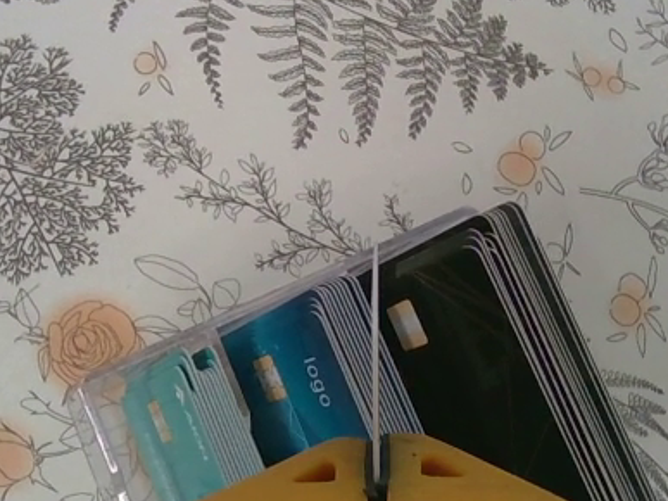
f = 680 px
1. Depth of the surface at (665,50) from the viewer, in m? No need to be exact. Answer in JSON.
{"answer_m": 0.23}
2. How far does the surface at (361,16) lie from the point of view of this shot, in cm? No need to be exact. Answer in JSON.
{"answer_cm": 23}
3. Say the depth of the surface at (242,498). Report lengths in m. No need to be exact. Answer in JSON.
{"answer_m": 0.08}
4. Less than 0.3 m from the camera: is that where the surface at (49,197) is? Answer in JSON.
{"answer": true}
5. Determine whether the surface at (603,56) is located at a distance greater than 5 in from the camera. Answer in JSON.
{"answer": true}
